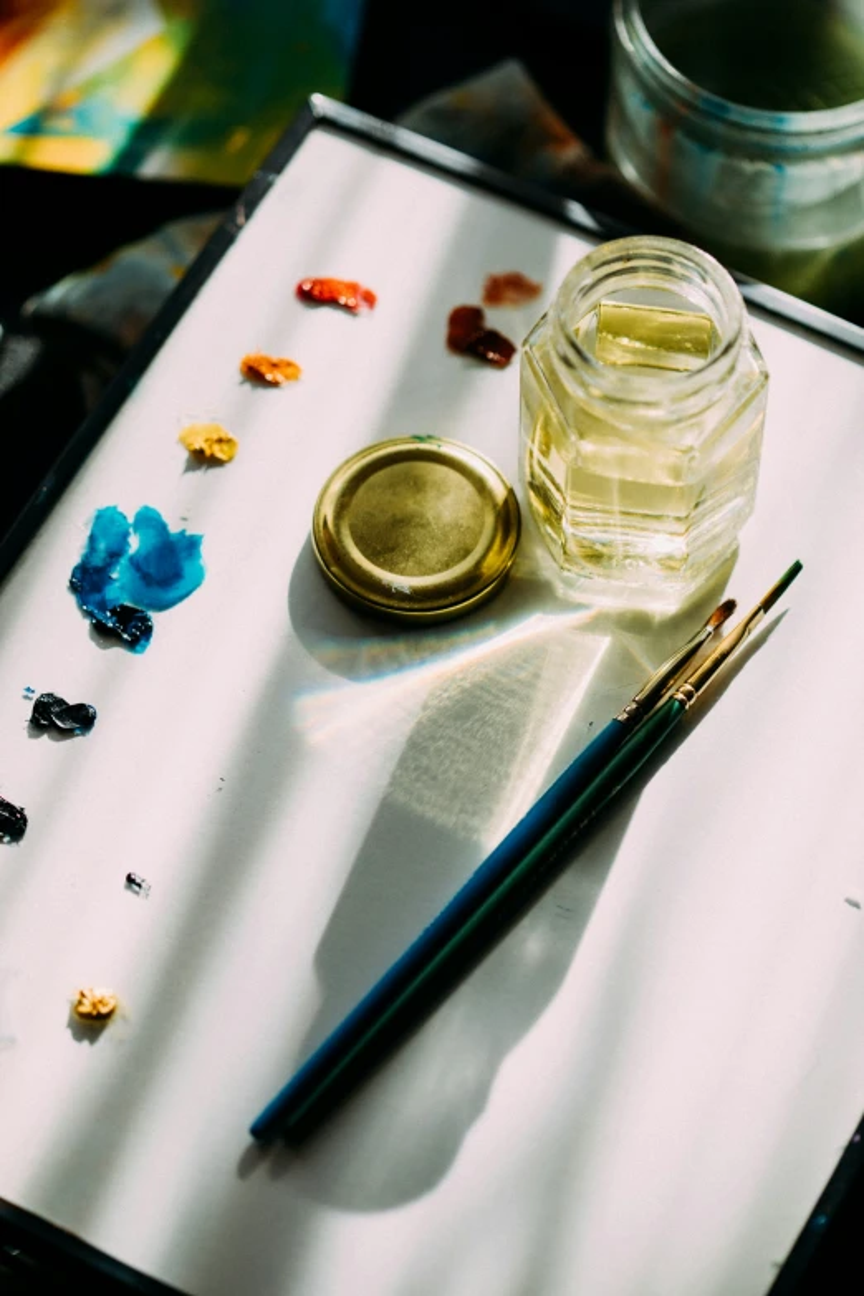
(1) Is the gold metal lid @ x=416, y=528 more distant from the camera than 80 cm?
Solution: No.
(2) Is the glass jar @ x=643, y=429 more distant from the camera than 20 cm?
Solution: Yes.
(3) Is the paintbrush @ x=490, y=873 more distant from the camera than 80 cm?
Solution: No.
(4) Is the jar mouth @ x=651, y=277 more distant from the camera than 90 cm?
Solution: No.
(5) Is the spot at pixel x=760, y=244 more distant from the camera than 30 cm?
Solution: Yes.
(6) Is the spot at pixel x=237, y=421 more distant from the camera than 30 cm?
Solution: Yes.
